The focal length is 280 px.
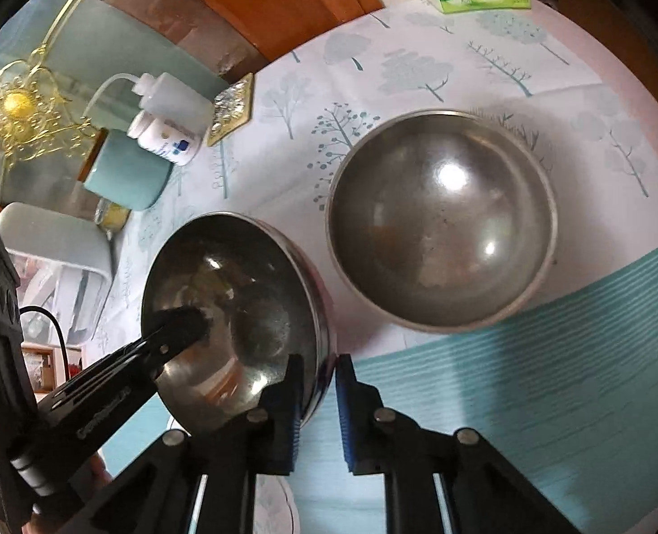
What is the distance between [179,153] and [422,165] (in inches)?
12.57

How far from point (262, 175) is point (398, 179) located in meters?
0.154

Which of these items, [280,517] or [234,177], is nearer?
[280,517]

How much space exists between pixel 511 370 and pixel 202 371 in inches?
7.32

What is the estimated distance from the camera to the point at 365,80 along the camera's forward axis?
0.215 m

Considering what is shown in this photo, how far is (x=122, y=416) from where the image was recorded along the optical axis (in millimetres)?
70

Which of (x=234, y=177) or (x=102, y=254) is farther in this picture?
(x=102, y=254)

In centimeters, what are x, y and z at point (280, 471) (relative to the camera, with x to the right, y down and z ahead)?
(-1.3, 5.5, 5.8)

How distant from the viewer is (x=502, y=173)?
0.105 m

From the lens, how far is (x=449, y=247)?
0.406 ft

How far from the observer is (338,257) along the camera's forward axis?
12.6cm

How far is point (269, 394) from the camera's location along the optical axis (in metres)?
0.085

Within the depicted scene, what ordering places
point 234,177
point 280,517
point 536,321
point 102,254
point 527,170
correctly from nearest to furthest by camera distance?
1. point 527,170
2. point 536,321
3. point 280,517
4. point 234,177
5. point 102,254

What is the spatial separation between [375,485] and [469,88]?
306 millimetres

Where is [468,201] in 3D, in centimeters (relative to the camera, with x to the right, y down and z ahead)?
(7.2, -3.5, 12.5)

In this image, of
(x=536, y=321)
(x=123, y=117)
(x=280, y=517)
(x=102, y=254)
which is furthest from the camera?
(x=102, y=254)

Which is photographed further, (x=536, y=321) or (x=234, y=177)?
(x=234, y=177)

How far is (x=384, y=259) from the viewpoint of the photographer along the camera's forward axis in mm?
132

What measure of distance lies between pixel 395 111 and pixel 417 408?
0.217 m

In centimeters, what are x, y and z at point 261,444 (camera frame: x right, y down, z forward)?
(-1.9, 5.0, 6.4)

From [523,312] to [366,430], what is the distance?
118 mm

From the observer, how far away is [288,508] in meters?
0.159

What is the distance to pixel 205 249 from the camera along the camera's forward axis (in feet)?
0.475
